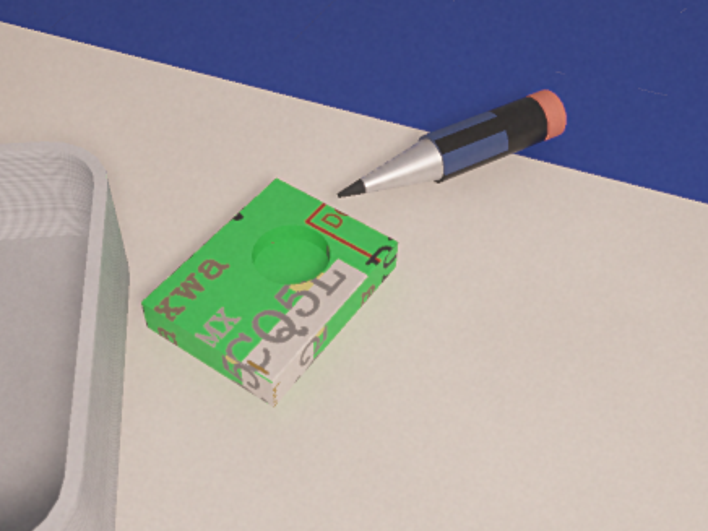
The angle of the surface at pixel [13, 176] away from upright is 0°.
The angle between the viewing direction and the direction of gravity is 40°.
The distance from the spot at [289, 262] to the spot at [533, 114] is 4 inches.
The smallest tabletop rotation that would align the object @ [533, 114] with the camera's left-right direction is 30°.
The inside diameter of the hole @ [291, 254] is 1 inch.
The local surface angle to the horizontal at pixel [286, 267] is 0°.
